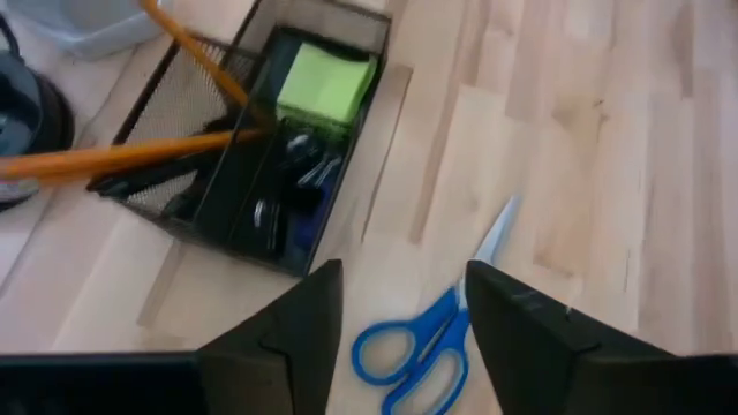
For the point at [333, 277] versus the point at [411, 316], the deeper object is the point at [411, 316].
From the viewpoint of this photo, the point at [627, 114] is 0.266 m away.
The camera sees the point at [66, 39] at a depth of 0.262 m.
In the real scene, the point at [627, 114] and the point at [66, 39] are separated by 0.404 m, point to point.
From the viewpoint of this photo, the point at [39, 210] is 0.232 m away.
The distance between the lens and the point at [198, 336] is 0.214 m.
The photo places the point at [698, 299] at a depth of 0.231 m.
